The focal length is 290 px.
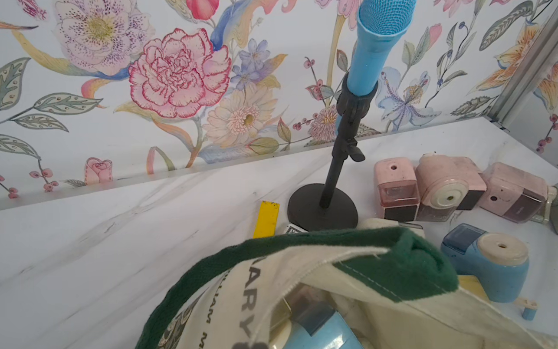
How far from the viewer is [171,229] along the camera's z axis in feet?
1.393

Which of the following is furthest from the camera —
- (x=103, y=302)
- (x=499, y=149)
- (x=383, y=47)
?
(x=499, y=149)

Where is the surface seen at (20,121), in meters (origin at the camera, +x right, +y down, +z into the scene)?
(-0.374, -0.072, 0.394)

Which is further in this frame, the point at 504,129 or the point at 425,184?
the point at 504,129

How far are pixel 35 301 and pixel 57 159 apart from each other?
215 millimetres

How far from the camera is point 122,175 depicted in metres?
0.507

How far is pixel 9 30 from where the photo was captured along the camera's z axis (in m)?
0.333

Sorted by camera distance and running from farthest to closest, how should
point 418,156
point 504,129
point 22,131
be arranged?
point 504,129 → point 418,156 → point 22,131

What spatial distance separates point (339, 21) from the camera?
0.488 metres

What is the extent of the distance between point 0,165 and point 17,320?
0.241m

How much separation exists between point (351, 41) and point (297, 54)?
0.096 m

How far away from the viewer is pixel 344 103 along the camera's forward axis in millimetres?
377

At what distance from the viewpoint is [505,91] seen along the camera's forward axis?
29.62 inches

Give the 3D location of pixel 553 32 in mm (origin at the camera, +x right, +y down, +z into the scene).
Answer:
(550, -264, 667)

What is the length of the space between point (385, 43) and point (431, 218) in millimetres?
294

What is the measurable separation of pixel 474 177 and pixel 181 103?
469mm

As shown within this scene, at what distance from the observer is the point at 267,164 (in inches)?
21.65

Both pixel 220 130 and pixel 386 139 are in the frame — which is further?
pixel 386 139

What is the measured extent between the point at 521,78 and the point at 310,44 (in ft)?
1.784

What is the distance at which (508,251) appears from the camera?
0.355 metres

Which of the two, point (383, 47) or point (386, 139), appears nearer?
point (383, 47)

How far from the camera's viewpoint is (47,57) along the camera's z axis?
36.2 centimetres

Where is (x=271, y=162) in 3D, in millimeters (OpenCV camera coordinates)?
(-17, -19, 556)
